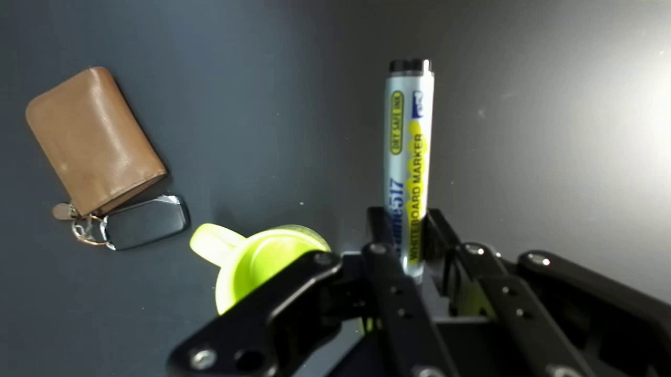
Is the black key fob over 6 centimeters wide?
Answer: no
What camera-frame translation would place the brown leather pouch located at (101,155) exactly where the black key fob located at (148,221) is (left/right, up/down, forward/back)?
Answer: right: 3.2 centimeters, down: 5.7 centimeters and forward: 1.4 centimeters
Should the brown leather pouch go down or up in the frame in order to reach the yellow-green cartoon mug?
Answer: down
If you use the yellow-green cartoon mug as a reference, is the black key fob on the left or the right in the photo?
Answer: left
